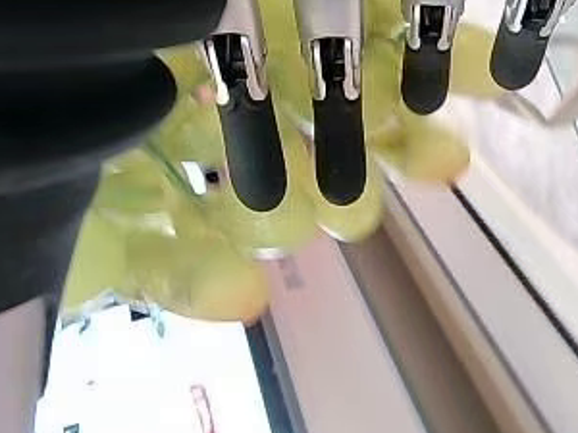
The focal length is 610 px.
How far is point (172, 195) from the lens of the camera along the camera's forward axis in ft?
0.606

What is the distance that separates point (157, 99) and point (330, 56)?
70 millimetres

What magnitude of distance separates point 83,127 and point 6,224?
0.037 feet

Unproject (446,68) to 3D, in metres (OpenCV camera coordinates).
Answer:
(0.044, -0.041, 0.165)

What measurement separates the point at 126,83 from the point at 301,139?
0.115m

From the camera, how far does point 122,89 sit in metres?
0.065

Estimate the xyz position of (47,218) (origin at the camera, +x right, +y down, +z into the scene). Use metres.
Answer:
(-0.023, 0.000, 0.065)

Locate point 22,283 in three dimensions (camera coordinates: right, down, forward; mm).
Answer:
(-26, 7, 65)

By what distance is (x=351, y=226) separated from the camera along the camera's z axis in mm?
197

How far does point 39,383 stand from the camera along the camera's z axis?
0.088 metres

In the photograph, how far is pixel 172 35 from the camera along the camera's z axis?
0.225 ft

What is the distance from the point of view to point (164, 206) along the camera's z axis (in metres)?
0.185

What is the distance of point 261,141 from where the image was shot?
0.463 feet

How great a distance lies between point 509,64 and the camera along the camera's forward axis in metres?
0.160

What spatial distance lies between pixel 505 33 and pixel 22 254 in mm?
132

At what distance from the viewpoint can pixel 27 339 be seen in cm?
7.2
